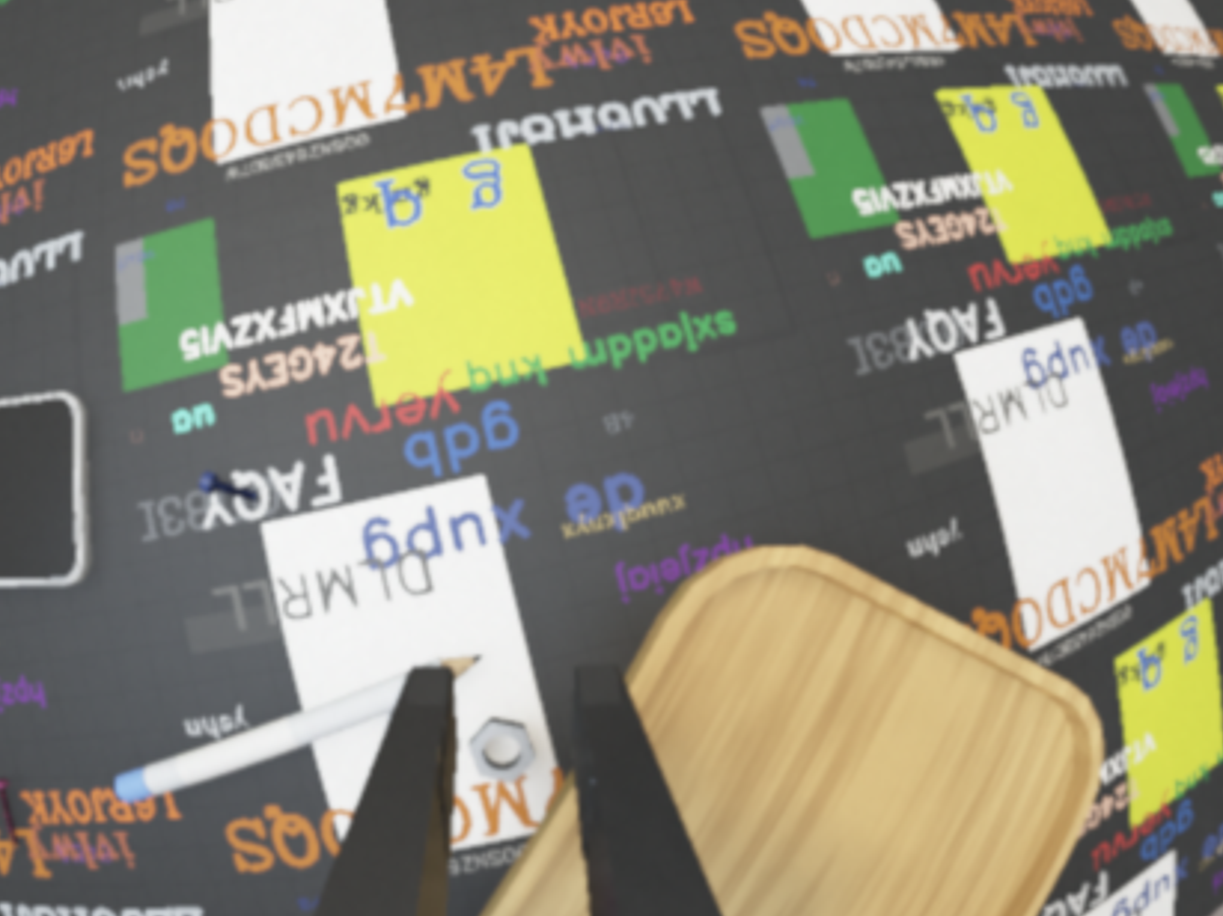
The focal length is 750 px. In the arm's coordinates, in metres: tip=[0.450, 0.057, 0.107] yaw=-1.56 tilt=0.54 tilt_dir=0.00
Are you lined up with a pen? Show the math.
Pen: at (275, 736)
Spot straight below the gripper: (511, 632)
Error right in the image ≈ -0.078 m
Error up in the image ≈ -0.037 m
Image right, in the arm's axes = (cos(yaw), sin(yaw)) = (cos(-1.56), sin(-1.56)) = (0.011, -1.000)
Image up, in the arm's axes = (-sin(yaw), cos(yaw)) = (1.000, 0.011)
Move = error right × image right + error up × image up = -0.078 × (0.011, -1.000) + (-0.037) × (1.000, 0.011) = (-0.038, 0.078) m
Goal = tip + move = (0.450, 0.057) + (-0.038, 0.078) = (0.412, 0.135) m
Length of the move = √((-0.038)² + 0.078²) = 0.087 m
Lined up (within 0.02 m)? 0.087 ≥ 0.02, so no
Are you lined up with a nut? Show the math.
Nut: at (501, 768)
Spot straight below the gripper: (511, 632)
Error right in the image ≈ -0.004 m
Error up in the image ≈ -0.045 m
Image right, in the arm's axes = (cos(yaw), sin(yaw)) = (cos(-1.56), sin(-1.56)) = (0.011, -1.000)
Image up, in the arm's axes = (-sin(yaw), cos(yaw)) = (1.000, 0.011)
Move = error right × image right + error up × image up = -0.004 × (0.011, -1.000) + (-0.045) × (1.000, 0.011) = (-0.045, 0.004) m
Goal = tip + move = (0.450, 0.057) + (-0.045, 0.004) = (0.405, 0.061) m
Length of the move = √((-0.045)² + 0.004²) = 0.045 m
Lined up (within 0.02 m)? 0.045 ≥ 0.02, so no
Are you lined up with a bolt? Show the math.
Bolt: at (215, 483)
Spot straight below the gripper: (511, 632)
Error right in the image ≈ -0.102 m
Error up in the image ≈ 0.048 m
Image right, in the arm's axes = (cos(yaw), sin(yaw)) = (cos(-1.56), sin(-1.56)) = (0.011, -1.000)
Image up, in the arm's axes = (-sin(yaw), cos(yaw)) = (1.000, 0.011)
Move = error right × image right + error up × image up = -0.102 × (0.011, -1.000) + 0.048 × (1.000, 0.011) = (0.047, 0.103) m
Goal = tip + move = (0.450, 0.057) + (0.047, 0.103) = (0.497, 0.160) m
Length of the move = √(0.047² + 0.103²) = 0.113 m
Lined up (within 0.02 m)? 0.113 ≥ 0.02, so no
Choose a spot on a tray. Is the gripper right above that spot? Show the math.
Tray: at (834, 771)
Spot straight below the gripper: (511, 632)
Error right in the image ≈ 0.113 m
Error up in the image ≈ -0.056 m
Image right, in the arm's axes = (cos(yaw), sin(yaw)) = (cos(-1.56), sin(-1.56)) = (0.011, -1.000)
Image up, in the arm's axes = (-sin(yaw), cos(yaw)) = (1.000, 0.011)
Move = error right × image right + error up × image up = 0.113 × (0.011, -1.000) + (-0.056) × (1.000, 0.011) = (-0.055, -0.114) m
Goal = tip + move = (0.450, 0.057) + (-0.055, -0.114) = (0.395, -0.057) m
Length of the move = √((-0.055)² + (-0.114)²) = 0.127 m
Lined up (within 0.02 m)? 0.127 ≥ 0.02, so no
